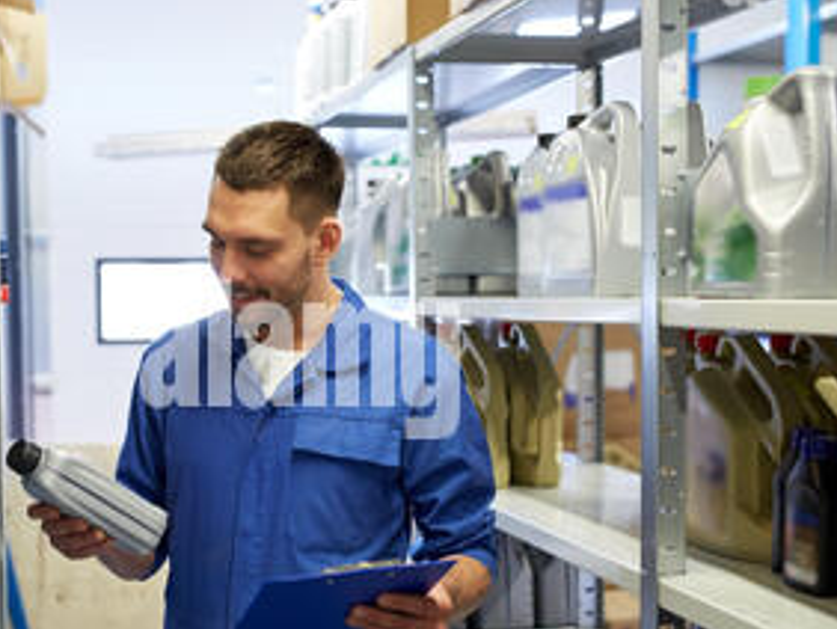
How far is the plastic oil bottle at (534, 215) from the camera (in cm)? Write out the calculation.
Edges: (538, 137), (529, 296)
Physical size ≈ 35.9 cm
Size in pixels = √((538 − 529)² + (296 − 137)²) = 159 px
Focal length ≈ 1120 px
Depth = focal length × physical size ÷ size in pixels = 1120 × 35.9 ÷ 159 = 252.9 cm
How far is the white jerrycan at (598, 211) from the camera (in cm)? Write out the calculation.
Edges: (604, 104), (604, 296)
Physical size ≈ 38.7 cm
Size in pixels = 296 − 104 = 192 px
Depth = focal length × physical size ÷ size in pixels = 1120 × 38.7 ÷ 192 = 225.8 cm
